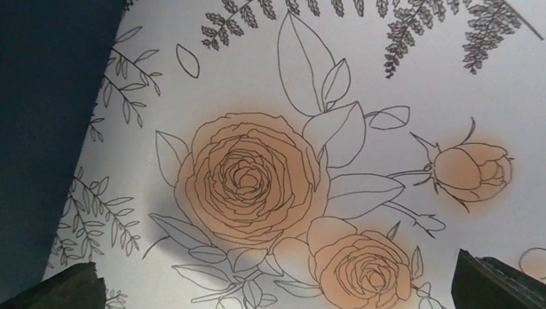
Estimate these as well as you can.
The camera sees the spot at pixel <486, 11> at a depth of 3 in.
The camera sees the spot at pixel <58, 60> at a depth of 3 in.
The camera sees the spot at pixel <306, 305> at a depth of 4 in.
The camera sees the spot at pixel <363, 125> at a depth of 4 in.
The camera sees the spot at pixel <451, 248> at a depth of 4 in.
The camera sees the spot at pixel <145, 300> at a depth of 5 in.
